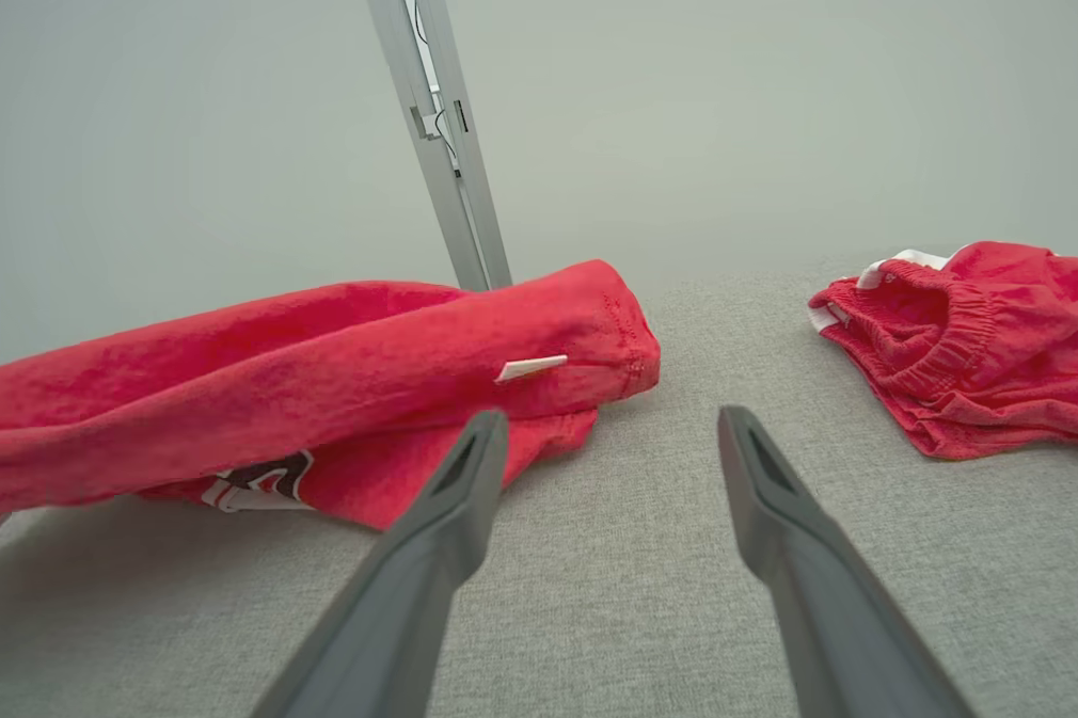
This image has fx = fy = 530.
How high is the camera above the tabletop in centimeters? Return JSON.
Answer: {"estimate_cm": 18.5}
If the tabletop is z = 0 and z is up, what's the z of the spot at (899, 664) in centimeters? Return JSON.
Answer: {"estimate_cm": 12.0}
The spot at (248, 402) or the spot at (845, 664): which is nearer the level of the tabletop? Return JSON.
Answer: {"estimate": "spot at (248, 402)"}
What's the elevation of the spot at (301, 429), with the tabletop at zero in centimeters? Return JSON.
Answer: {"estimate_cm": 4.9}
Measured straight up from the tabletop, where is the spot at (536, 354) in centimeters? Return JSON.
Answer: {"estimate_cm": 5.0}
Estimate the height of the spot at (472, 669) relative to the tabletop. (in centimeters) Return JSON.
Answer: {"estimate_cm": 0.0}
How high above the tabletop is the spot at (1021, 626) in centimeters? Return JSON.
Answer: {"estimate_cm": 0.0}
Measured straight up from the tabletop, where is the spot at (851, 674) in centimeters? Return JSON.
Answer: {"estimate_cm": 11.9}
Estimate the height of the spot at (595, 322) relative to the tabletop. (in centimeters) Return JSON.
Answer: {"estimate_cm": 5.5}
